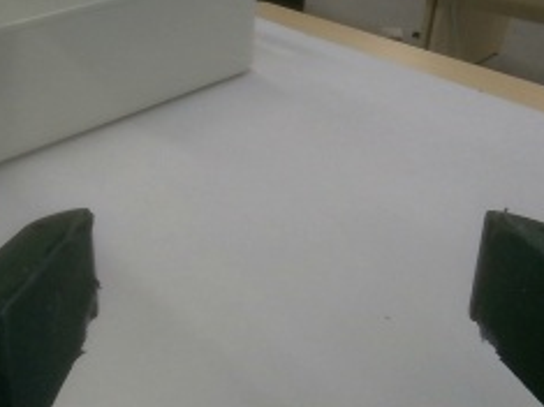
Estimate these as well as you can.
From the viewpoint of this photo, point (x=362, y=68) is 469 millimetres away.
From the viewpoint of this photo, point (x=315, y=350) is 229 millimetres away.
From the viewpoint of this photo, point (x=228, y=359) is 224 millimetres away.
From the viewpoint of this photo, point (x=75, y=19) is 325 millimetres away.
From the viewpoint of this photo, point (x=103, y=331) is 234 millimetres away.
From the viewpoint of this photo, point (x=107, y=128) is 381 millimetres away.
